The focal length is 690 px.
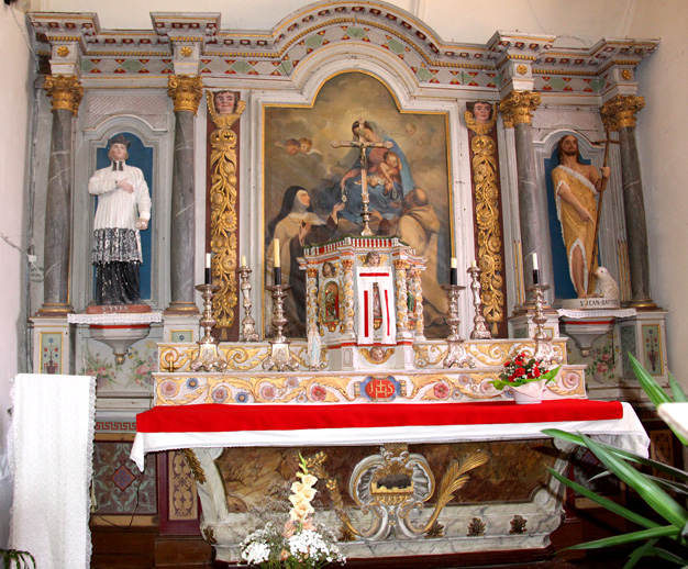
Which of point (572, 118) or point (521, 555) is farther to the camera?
point (572, 118)

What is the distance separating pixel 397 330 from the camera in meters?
6.18

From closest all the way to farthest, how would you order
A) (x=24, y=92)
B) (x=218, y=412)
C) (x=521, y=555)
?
1. (x=218, y=412)
2. (x=521, y=555)
3. (x=24, y=92)

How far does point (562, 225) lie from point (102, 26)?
5656 millimetres

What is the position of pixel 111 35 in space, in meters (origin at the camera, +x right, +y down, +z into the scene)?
(-2.44, -2.61, 7.23)

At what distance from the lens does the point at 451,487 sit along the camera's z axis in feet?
18.6

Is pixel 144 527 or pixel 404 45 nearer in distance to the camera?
pixel 144 527

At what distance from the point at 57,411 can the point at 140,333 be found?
6.04ft

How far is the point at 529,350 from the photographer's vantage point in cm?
666

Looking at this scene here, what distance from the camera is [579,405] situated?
5.27m

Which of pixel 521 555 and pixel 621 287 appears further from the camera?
pixel 621 287

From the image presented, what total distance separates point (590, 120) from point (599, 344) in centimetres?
264

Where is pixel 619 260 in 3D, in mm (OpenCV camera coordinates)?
(3134, -269, 7840)

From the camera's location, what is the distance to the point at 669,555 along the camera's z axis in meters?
2.41

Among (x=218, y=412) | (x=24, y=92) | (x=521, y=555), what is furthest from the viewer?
(x=24, y=92)

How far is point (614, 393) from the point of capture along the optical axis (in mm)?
7496

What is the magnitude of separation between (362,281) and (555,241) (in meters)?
2.80

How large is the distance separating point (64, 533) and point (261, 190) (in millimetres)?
3898

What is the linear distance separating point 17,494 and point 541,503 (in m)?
4.14

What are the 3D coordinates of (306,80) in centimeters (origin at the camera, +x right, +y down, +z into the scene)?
(-42, -226, 764)

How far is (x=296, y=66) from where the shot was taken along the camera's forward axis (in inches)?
301

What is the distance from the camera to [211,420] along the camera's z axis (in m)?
4.93

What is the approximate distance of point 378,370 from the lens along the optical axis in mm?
5957
